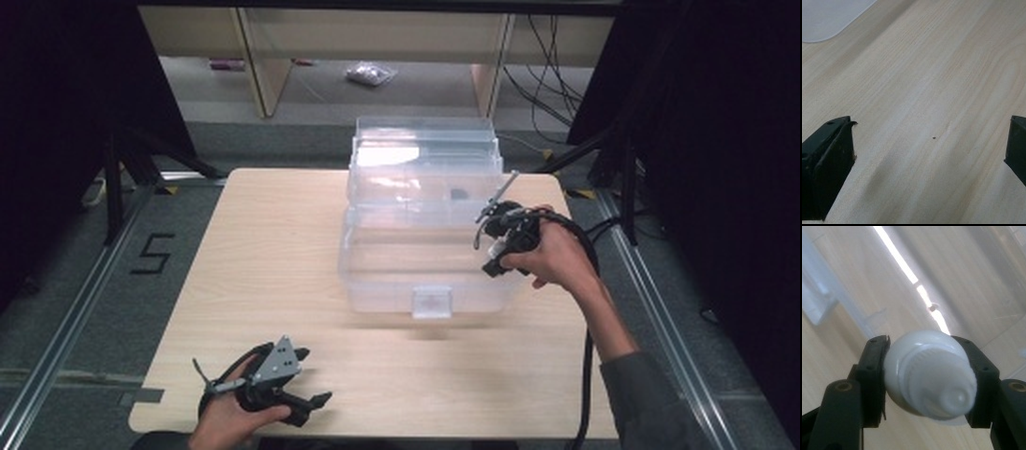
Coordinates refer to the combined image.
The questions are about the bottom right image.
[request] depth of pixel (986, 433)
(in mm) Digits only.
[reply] 256
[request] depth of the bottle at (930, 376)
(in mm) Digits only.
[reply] 68
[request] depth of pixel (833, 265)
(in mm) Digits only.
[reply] 231
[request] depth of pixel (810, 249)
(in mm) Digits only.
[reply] 135
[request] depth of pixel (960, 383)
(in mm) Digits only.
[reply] 65
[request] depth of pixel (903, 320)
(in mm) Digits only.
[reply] 242
